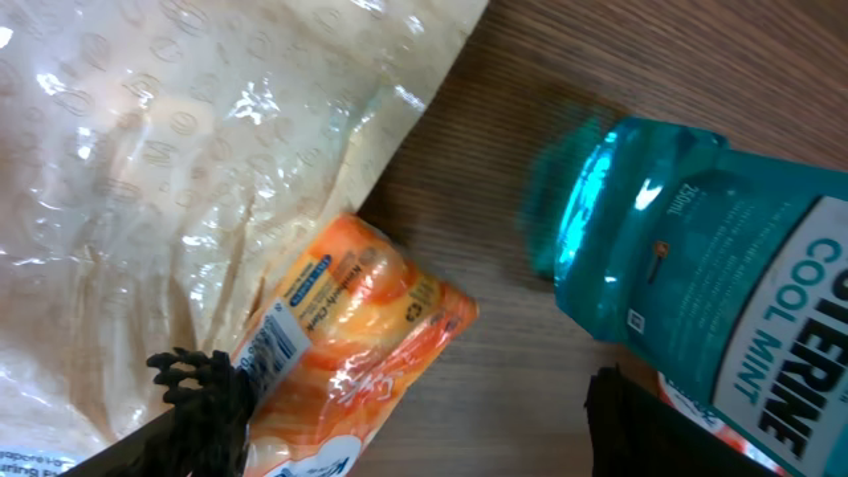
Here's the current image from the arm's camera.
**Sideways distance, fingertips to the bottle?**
Right by 7 centimetres

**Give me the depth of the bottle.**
Approx. 11 centimetres

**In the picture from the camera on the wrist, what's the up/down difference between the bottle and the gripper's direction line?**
Up by 2 centimetres

